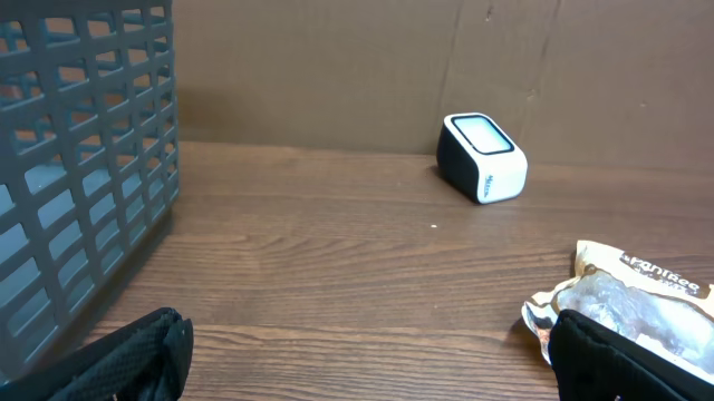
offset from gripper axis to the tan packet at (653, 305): 25.6 centimetres right and 14.6 centimetres down
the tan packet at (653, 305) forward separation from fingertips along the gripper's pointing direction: 16.9 centimetres
